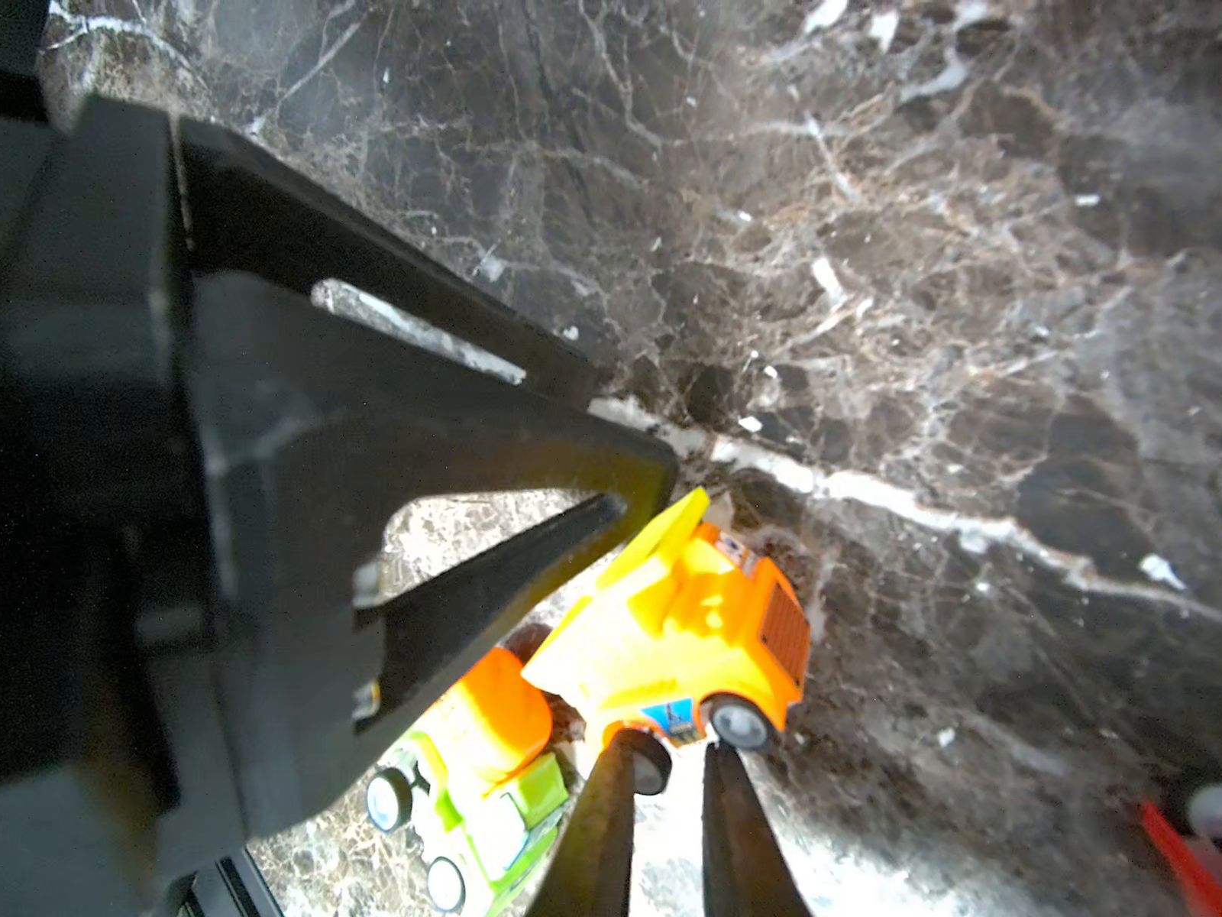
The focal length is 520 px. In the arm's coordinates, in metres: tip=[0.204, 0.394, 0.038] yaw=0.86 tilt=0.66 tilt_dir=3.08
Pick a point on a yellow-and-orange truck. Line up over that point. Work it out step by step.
Yellow-and-orange truck: at (681, 626)
Spot straight below the gripper: (664, 764)
Error right in the image ≈ 0.007 m
Error up in the image ≈ 0.026 m
Image right, in the arm's axes = (cos(yaw), sin(yaw)) = (cos(0.86), sin(0.86)) = (0.652, 0.758)
Image up, in the arm's axes = (-sin(yaw), cos(yaw)) = (-0.758, 0.652)
Move = error right × image right + error up × image up = 0.007 × (0.652, 0.758) + 0.026 × (-0.758, 0.652) = (-0.015, 0.022) m
Goal = tip + move = (0.204, 0.394) + (-0.015, 0.022) = (0.189, 0.416) m
Length of the move = √((-0.015)² + 0.022²) = 0.027 m
Lined up to begin with (within 0.02 m)? 0.027 ≥ 0.02, so no
